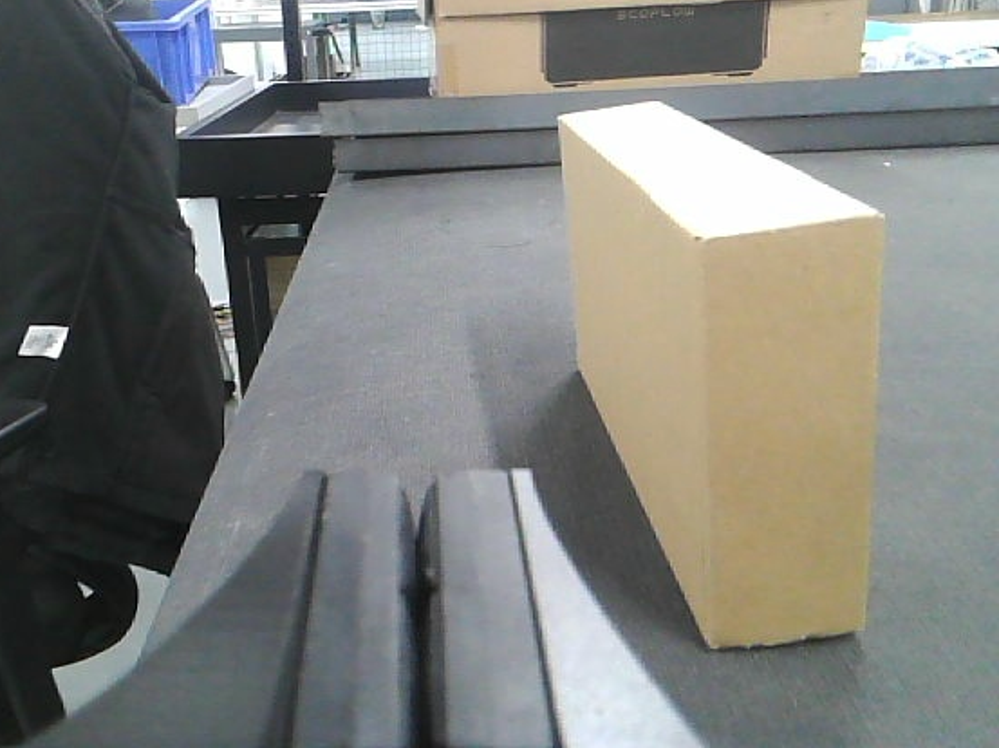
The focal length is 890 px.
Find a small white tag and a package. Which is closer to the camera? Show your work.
Small white tag: pixel (46, 340), depth ≈ 84.0 cm
Package: pixel (728, 273), depth ≈ 26.6 cm
Comparison: 26.6 < 84.0
Closer: package
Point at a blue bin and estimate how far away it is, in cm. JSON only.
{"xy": [174, 44], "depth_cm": 161.6}
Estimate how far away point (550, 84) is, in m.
0.989
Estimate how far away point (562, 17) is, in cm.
96.4
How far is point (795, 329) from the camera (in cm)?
27.1
